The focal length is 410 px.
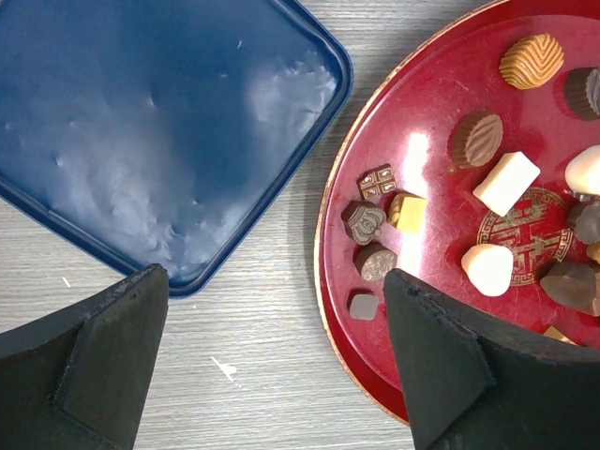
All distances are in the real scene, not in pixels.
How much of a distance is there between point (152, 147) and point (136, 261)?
0.238 ft

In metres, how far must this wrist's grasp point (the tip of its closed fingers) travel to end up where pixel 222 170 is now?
0.12

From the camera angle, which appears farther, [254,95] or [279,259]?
[279,259]

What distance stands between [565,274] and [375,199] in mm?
138

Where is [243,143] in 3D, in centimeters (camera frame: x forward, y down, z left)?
(24.5, -4.9, 3.5)

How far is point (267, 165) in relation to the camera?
9.84 inches

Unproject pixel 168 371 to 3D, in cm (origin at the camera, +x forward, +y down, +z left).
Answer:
(27.7, 10.2, 9.2)

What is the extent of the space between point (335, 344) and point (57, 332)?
0.20m

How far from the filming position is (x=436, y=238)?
0.28 metres

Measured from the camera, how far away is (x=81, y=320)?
90mm

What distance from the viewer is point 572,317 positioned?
1.007 feet

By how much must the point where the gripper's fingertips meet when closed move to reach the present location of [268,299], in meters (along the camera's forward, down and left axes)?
(0.125, 0.032, 0.012)

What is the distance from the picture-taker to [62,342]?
3.04 inches

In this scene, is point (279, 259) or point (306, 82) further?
point (279, 259)

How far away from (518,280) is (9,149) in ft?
1.12

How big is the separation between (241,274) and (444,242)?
5.45 inches

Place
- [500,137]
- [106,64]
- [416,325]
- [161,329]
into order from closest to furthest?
[416,325]
[161,329]
[106,64]
[500,137]

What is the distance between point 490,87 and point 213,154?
0.580 feet

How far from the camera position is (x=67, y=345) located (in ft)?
0.26

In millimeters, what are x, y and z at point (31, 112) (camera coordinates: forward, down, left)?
(224, -64, 154)

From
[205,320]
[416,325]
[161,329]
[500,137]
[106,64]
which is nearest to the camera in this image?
[416,325]

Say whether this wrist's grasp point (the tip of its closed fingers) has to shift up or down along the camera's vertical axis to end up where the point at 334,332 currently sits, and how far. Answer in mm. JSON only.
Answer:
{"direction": "down", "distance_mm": 51}

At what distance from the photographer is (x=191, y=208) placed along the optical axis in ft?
0.82

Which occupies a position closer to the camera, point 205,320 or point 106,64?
point 106,64

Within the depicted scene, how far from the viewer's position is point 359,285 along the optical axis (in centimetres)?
27.5

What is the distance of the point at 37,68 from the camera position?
219 millimetres

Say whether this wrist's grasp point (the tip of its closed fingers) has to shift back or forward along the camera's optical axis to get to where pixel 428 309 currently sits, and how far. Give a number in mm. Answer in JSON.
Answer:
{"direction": "back", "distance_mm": 43}
